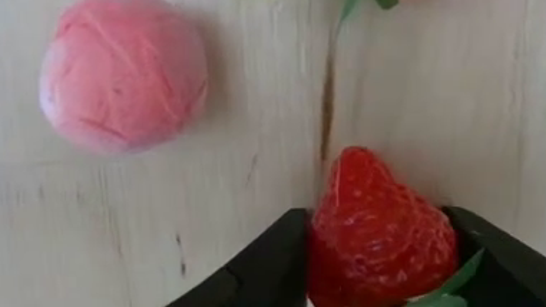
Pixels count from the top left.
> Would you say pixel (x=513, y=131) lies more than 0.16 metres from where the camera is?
no
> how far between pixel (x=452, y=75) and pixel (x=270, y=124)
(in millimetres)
35 millimetres
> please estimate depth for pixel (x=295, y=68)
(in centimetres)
8.7 centimetres
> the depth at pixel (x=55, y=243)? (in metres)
0.105 metres
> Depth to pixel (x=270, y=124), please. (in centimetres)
9.1 centimetres
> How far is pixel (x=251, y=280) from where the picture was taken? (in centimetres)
7.0 centimetres
